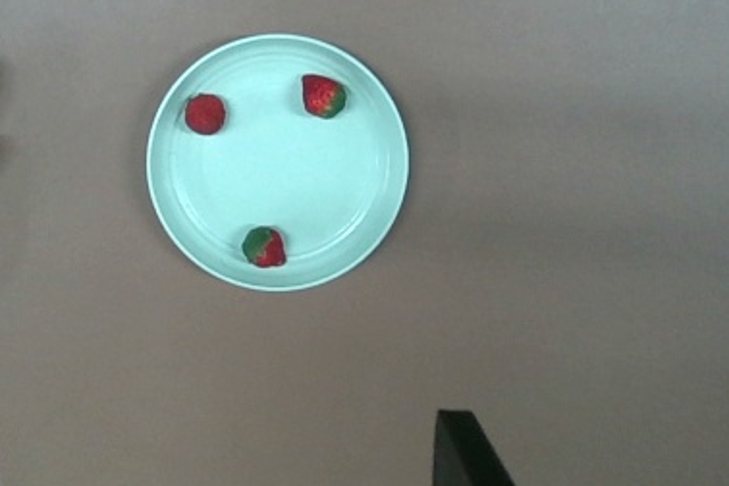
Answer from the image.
Input: If the robot turned its wrist camera as little as possible so that the red strawberry at pixel (207,112) just slipped out of view, would it turn right or left?
Output: right
Input: Hit the red strawberry at pixel (207,112) from its right side, as seen in the image: would it move toward the picture's middle?
Output: no
